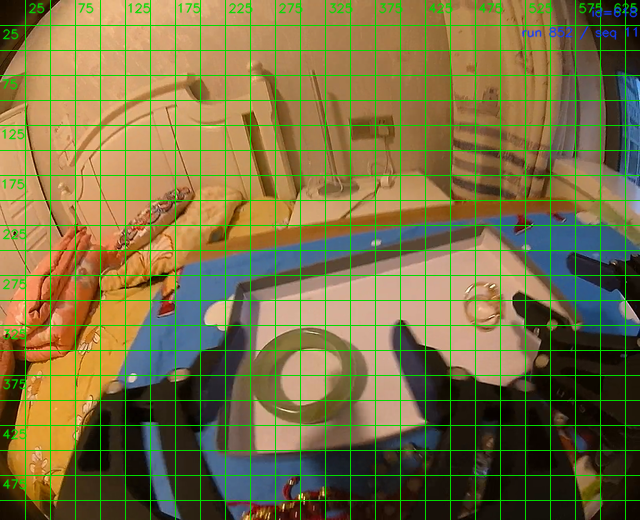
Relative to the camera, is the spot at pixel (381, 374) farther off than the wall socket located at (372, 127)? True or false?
False
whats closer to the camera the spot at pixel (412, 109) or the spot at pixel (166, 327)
The spot at pixel (166, 327)
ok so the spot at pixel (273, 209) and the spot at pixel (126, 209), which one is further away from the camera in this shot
The spot at pixel (126, 209)
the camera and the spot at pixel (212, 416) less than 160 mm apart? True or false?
True
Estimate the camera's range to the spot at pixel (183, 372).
Roughly 75 mm
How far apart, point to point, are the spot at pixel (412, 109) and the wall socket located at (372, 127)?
Roughly 187 mm
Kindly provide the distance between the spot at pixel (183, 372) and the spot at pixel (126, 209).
Roughly 1402 mm
